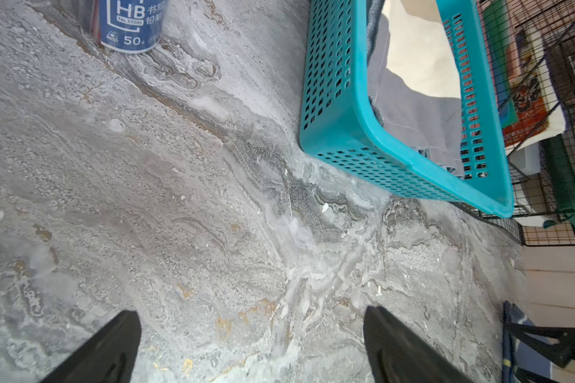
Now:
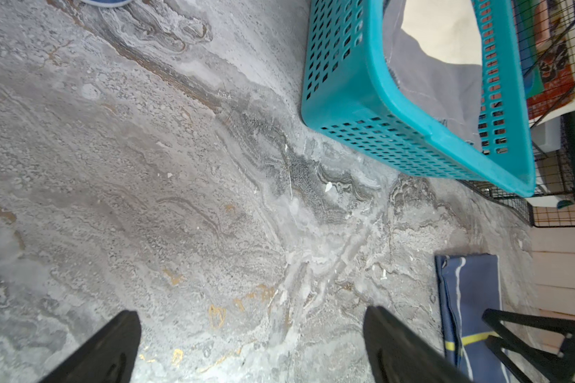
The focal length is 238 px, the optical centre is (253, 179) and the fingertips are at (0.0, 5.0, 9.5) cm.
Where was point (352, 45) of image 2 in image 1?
[342, 87]
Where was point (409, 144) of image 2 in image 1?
[397, 170]
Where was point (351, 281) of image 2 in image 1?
[348, 297]
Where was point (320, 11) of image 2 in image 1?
[315, 52]
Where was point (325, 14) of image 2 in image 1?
[320, 56]
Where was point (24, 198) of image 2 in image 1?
[59, 218]
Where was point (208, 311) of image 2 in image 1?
[216, 323]
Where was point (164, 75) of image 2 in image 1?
[179, 110]
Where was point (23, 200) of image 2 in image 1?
[58, 220]
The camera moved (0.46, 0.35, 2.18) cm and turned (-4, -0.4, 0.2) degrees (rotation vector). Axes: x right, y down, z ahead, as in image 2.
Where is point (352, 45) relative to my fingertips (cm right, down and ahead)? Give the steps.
Match in image 1: (342, 87)
Lens distortion: small, but non-square pixels can throw off triangulation
Estimated depth ≈ 17.1 cm
Right of the camera ≈ 7.2 cm
Down from the camera ≈ -9.1 cm
Offset = (right, down, depth) − fingertips = (7.2, -9.1, 17.1) − (0.0, 5.0, 9.5) = (7.2, -14.1, 7.6) cm
Between the fingers? no
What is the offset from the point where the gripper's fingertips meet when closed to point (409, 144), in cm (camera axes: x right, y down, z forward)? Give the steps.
Match in image 1: (397, 170)
Lens distortion: small
With the camera's turn undone = (397, 170) rotated by (4, 0.4, -0.2) degrees = (400, 153)
Shift in x = 400 − 409 = -9 px, too small to triangulate
Estimated depth ≈ 20.3 cm
Right of the camera ≈ 13.4 cm
Down from the camera ≈ -2.8 cm
Offset = (right, down, depth) − fingertips = (13.4, -2.8, 20.3) − (0.0, 5.0, 9.5) = (13.4, -7.8, 10.8) cm
Between the fingers? no
